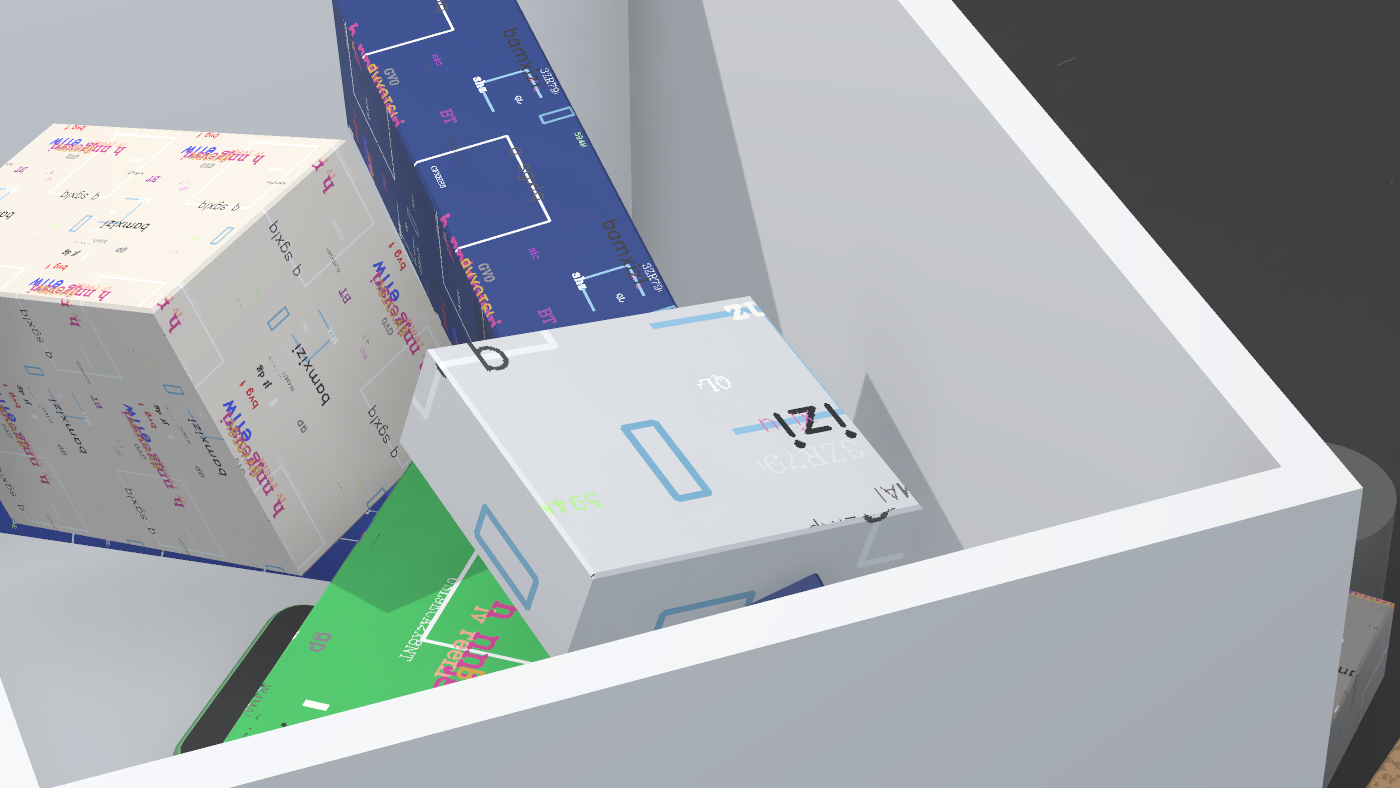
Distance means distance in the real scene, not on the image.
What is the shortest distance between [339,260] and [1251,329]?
0.370m

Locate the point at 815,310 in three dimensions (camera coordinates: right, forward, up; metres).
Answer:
(0.029, 0.927, 0.021)

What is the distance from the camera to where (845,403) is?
0.922m

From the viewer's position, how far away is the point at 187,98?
0.984 meters

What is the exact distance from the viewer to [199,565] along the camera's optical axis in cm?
100.5

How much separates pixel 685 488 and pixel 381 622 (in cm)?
7.7

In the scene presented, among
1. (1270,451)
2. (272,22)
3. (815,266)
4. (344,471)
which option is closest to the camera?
(1270,451)

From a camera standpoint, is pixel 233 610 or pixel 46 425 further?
pixel 233 610

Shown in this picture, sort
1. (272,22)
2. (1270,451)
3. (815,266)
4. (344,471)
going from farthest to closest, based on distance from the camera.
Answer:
(272,22), (815,266), (344,471), (1270,451)

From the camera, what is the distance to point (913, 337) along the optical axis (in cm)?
86.5

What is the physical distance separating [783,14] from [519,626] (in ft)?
0.637

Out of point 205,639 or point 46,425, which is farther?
point 205,639

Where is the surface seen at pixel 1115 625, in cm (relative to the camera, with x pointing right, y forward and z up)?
(7.7, 68.4, -4.3)

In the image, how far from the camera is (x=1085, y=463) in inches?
30.81

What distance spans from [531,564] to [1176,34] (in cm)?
54.1

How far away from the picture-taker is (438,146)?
843 millimetres

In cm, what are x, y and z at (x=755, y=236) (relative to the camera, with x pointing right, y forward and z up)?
(1.4, 96.0, 4.1)

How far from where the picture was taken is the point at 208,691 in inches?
38.00

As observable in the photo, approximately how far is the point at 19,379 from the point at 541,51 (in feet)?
0.469

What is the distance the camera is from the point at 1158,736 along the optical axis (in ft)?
2.318

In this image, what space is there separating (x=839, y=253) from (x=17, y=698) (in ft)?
0.819

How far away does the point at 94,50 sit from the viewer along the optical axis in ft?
3.165
